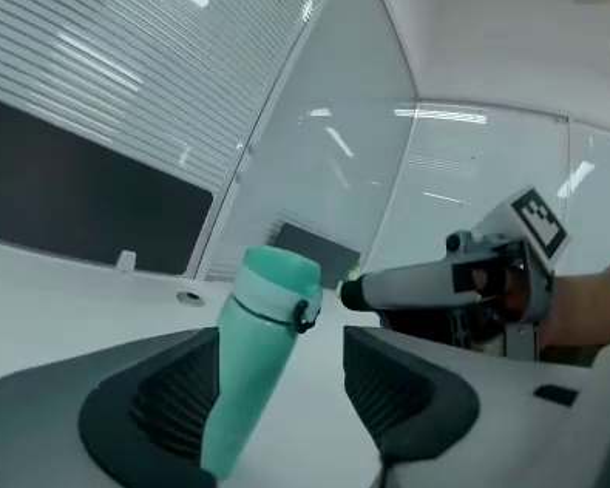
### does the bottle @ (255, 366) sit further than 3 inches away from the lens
yes

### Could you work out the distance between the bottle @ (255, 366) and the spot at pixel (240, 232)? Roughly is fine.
roughly 24 inches

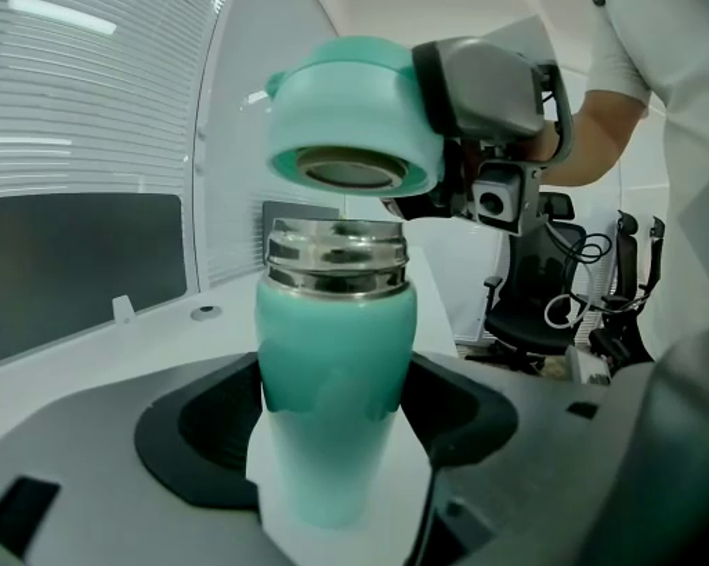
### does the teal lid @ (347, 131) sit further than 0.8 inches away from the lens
yes

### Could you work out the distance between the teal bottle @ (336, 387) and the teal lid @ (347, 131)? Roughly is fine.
roughly 3 inches

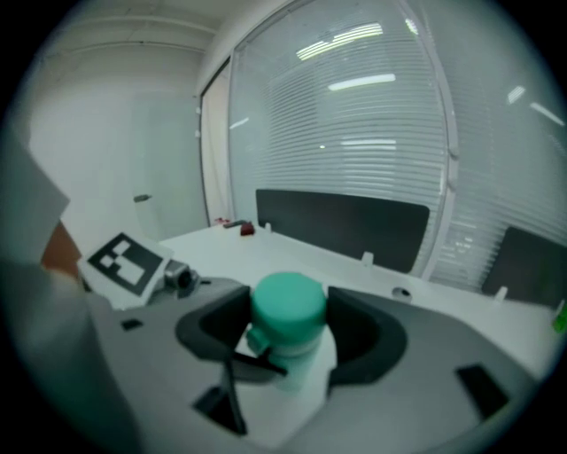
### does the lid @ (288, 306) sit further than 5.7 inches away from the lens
no

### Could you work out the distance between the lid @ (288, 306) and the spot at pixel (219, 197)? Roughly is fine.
roughly 94 inches

